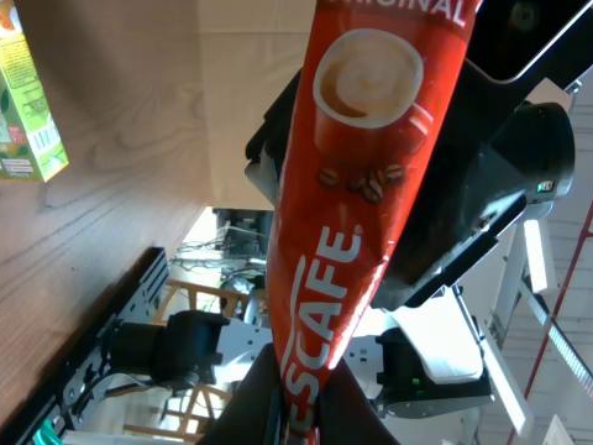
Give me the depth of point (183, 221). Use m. 0.819 meters
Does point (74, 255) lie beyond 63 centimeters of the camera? No
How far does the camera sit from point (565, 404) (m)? 3.408 meters
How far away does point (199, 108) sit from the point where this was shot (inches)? 34.4 inches
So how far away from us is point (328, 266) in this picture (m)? 0.075 meters
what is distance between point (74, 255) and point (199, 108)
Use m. 0.506 meters
